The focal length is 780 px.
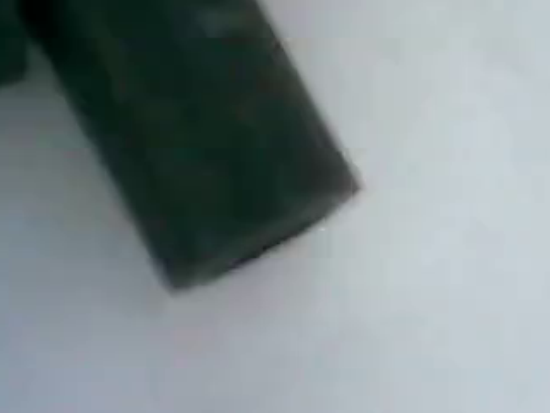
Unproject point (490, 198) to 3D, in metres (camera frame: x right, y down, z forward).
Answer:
(0.050, -0.002, 0.178)

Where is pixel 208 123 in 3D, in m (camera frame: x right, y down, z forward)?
(-0.011, -0.014, 0.134)

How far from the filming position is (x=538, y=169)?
0.177 meters

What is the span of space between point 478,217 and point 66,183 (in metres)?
0.095

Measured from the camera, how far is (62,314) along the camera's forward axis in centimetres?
18.6

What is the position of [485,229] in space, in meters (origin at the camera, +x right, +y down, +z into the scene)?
(0.049, 0.005, 0.180)

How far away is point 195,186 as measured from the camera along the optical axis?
13.6 centimetres

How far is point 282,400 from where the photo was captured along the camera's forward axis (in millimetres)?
188

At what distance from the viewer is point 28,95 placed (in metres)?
0.177

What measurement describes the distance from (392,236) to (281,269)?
0.089 ft

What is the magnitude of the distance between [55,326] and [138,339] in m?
0.019

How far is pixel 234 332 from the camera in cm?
18.6

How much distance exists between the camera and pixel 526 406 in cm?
18.7

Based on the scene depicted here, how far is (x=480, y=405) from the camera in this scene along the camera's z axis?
187 mm

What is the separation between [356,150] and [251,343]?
52 mm

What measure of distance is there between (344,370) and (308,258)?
0.029m

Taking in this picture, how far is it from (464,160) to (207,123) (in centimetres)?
7.0

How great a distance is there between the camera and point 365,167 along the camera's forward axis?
7.00 inches
